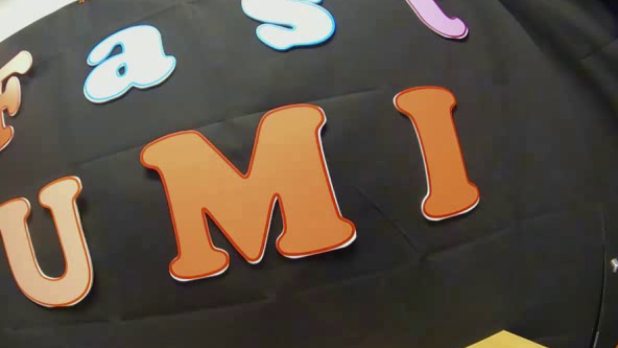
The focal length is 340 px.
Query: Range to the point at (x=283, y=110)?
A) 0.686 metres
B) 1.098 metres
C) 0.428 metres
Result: A
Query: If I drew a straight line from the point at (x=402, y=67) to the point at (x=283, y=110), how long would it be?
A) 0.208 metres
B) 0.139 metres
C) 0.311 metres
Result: C
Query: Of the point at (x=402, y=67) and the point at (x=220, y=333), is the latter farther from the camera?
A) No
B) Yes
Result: A
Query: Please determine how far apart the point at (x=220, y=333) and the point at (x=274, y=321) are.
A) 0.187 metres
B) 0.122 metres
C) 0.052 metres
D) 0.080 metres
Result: B
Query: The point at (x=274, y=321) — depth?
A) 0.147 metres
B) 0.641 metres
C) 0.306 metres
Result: B
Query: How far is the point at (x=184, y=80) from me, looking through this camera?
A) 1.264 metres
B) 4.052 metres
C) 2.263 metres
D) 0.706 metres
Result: D
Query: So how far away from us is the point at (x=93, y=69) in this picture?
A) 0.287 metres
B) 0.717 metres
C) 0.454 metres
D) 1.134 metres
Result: B
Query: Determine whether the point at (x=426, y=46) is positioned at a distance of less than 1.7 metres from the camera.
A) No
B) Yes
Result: B
